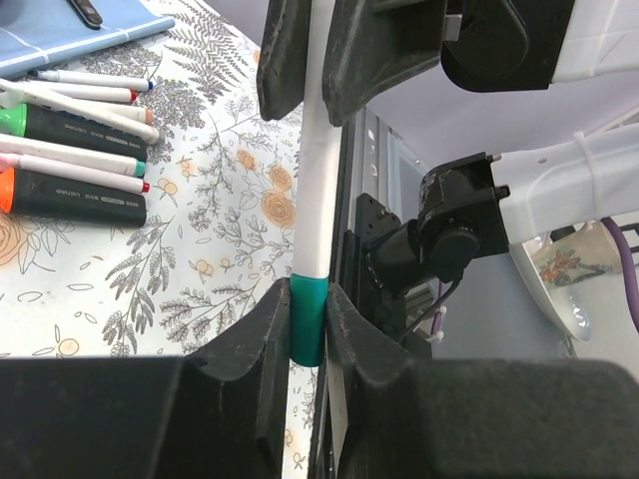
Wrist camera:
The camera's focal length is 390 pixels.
Prompt: The floral table @ [236, 236] is further than the spot at pixel [39, 188] by how much?
a) 0.099 meters
b) 0.177 meters
c) 0.031 meters
d) 0.056 meters
Response: a)

Prompt: What's the distance to the spot at pixel [374, 107] from the camera position?
a) 0.595 meters
b) 1.226 meters
c) 2.524 meters
d) 5.198 meters
Response: a)

Prompt: Is the spot at pixel [380, 357] further away from the camera than the spot at pixel [97, 205]?
a) Yes
b) No
Response: b)

Prompt: Report the depth difference of the spot at pixel [286, 461] with respect to the spot at pixel [452, 46].
a) 0.045 meters
b) 0.080 meters
c) 0.142 meters
d) 0.025 meters
Response: a)

Prompt: how far away is the spot at pixel [542, 19] from the camera in this shot
a) 1.406 meters
b) 0.738 meters
c) 0.388 meters
d) 0.203 meters
Response: d)

